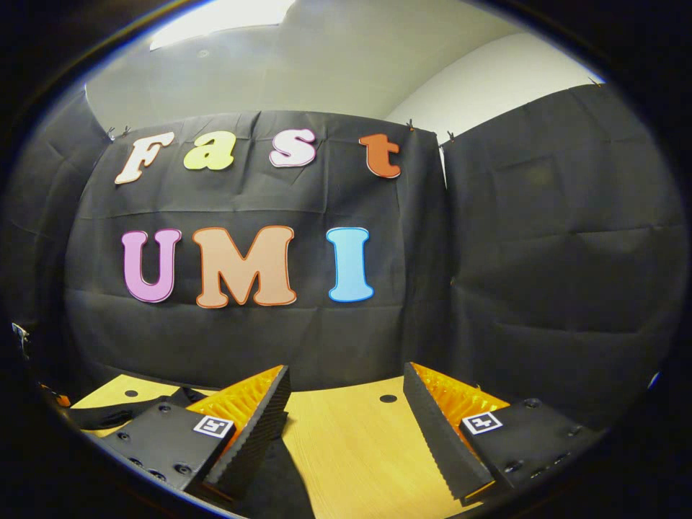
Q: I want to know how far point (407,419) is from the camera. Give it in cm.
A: 46.8 centimeters
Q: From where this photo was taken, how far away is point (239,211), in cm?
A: 81.9 centimeters
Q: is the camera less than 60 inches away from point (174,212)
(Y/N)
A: Y
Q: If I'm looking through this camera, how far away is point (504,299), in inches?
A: 29.6 inches
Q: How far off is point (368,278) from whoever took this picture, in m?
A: 0.893 meters
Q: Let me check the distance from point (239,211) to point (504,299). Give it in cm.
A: 106.9 centimeters
